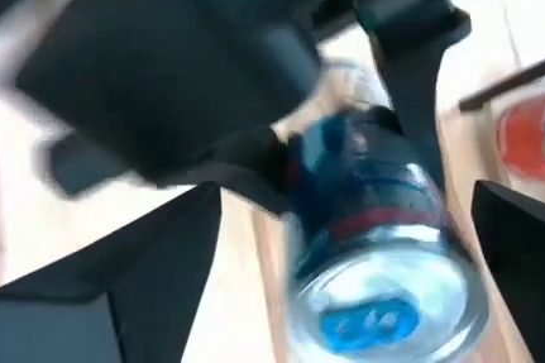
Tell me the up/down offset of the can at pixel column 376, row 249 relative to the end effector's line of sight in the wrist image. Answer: 0.006 meters down
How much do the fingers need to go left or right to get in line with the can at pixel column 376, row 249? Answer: 0.004 meters to the right
